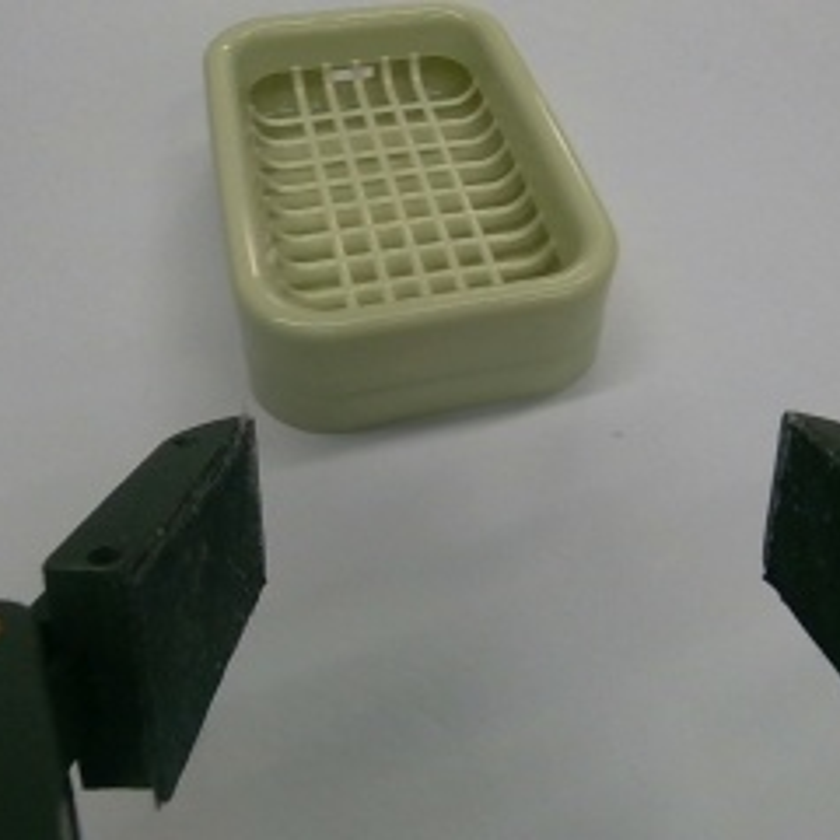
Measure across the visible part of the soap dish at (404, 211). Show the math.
Physical size ≈ 8.5 cm
Edge pixels: (228, 239), (587, 175)
Apparent size = √((587 − 228)² + (239 − 175)²) = 365 px
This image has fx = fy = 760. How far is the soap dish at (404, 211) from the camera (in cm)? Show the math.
Distance from the camera = focal length × physical size / apparent size = 760 × 8.5 / 365 = 17.7 cm
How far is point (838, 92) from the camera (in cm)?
25.9
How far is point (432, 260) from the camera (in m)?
0.189
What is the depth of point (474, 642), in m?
0.150
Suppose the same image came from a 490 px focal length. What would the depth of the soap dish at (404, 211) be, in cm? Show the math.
Distance from the camera = focal length × physical size / apparent size = 490 × 8.5 / 365 = 11.4 cm
